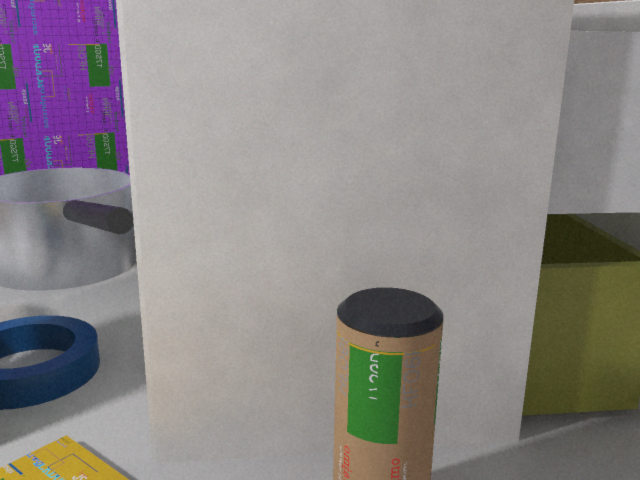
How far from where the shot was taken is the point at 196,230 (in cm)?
37.0

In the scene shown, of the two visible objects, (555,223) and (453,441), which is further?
(555,223)

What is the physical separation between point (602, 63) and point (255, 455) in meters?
0.322

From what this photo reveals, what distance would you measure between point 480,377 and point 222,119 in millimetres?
231

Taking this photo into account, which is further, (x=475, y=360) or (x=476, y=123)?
(x=475, y=360)

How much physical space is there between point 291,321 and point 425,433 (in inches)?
4.29

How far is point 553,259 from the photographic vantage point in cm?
56.8

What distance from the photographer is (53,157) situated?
116.4 cm

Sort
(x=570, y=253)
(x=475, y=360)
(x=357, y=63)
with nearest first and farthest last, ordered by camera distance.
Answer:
(x=357, y=63), (x=475, y=360), (x=570, y=253)

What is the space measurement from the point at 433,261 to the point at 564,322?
11.2cm

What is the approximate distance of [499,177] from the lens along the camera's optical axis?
1.250 ft

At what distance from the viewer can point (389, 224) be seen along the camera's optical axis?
1.254 feet

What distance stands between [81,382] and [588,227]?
0.411 m

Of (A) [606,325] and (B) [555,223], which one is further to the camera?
(B) [555,223]

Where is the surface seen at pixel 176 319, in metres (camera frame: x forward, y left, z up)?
(0.385, 0.085, -0.047)

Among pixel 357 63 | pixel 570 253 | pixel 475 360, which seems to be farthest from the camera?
pixel 570 253

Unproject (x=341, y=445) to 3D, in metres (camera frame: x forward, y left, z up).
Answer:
(0.335, -0.011, -0.106)

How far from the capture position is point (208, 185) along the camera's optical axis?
0.363 meters

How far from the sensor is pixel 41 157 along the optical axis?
1.154m

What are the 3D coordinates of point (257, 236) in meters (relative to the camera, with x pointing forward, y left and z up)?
(0.375, 0.036, 0.002)

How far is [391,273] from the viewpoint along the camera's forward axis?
1.287ft

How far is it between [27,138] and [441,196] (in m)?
0.963

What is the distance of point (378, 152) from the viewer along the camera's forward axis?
0.368 m
